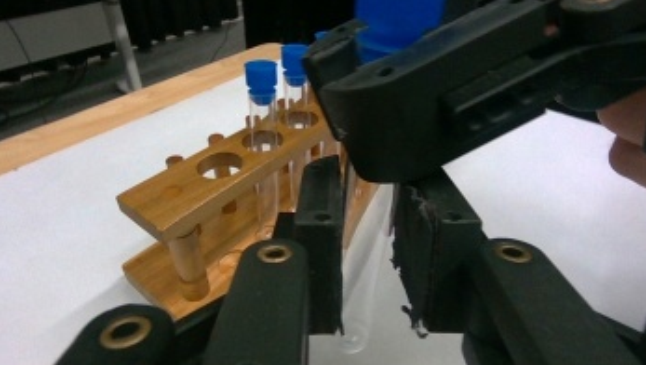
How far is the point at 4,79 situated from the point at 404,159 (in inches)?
90.91

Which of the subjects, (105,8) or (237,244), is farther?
(105,8)

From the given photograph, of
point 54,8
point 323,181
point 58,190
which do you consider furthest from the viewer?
point 54,8

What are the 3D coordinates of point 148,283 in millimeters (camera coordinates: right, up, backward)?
(-99, -58, -232)

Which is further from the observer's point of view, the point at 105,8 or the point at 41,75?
the point at 41,75

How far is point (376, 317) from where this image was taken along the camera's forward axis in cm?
23.2

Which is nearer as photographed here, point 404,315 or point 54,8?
point 404,315

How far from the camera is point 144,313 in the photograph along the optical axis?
62 mm

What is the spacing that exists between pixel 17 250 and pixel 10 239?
15mm

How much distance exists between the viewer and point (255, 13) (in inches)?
54.99

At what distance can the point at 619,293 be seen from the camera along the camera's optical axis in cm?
24.7

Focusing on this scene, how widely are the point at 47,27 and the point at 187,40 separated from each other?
3.078ft

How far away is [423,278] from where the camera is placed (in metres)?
0.08

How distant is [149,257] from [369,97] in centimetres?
22.4

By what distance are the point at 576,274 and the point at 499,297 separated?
0.24 m

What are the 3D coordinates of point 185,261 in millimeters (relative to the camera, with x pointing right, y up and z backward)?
(-69, -40, -205)

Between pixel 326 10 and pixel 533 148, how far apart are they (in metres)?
0.97

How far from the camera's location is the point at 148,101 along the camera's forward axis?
1.569ft

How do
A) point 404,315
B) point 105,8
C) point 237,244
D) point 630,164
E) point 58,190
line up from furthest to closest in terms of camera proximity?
point 105,8 → point 58,190 → point 237,244 → point 404,315 → point 630,164

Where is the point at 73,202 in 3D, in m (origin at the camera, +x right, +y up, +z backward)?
(-0.187, -0.015, -0.306)

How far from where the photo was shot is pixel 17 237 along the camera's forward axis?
0.912 feet

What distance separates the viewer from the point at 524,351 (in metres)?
0.05

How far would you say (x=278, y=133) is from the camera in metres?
0.23
